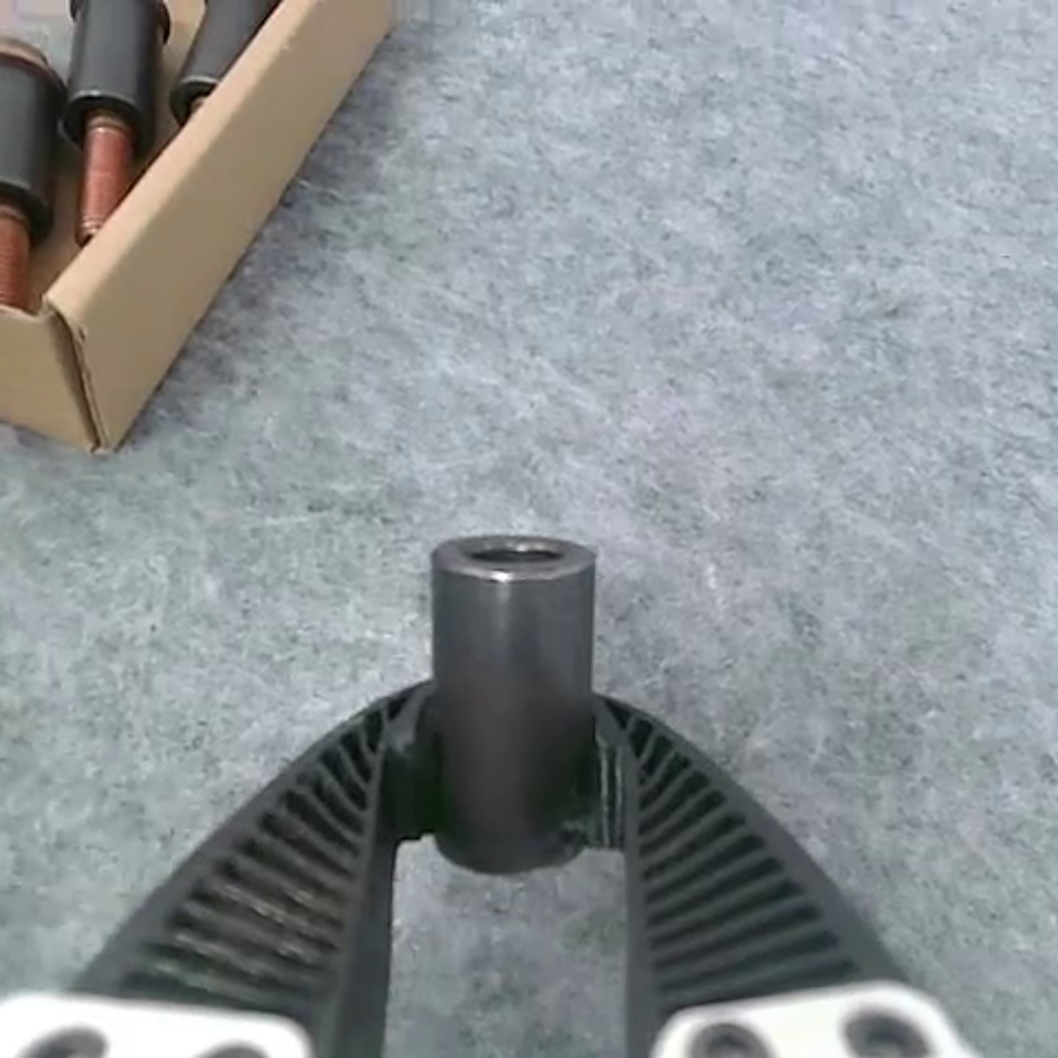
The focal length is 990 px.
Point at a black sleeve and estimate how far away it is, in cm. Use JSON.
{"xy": [514, 664], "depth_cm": 11.2}
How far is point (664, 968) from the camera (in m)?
0.083
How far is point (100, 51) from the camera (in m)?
0.206
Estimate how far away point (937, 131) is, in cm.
28.3
